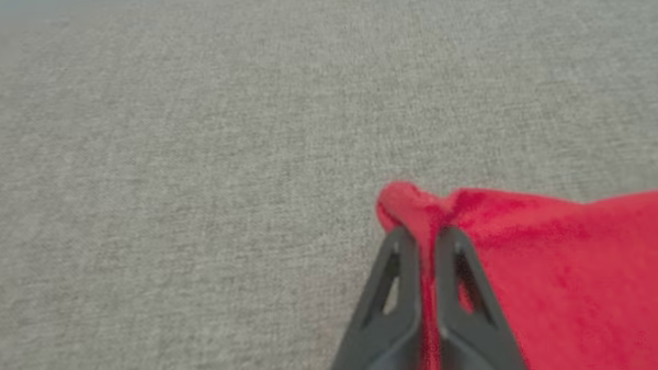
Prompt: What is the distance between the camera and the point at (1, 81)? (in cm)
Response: 23 cm

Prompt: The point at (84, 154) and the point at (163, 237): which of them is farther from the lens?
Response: The point at (84, 154)

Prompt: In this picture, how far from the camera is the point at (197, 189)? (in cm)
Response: 16 cm

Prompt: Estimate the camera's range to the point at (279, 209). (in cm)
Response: 15 cm

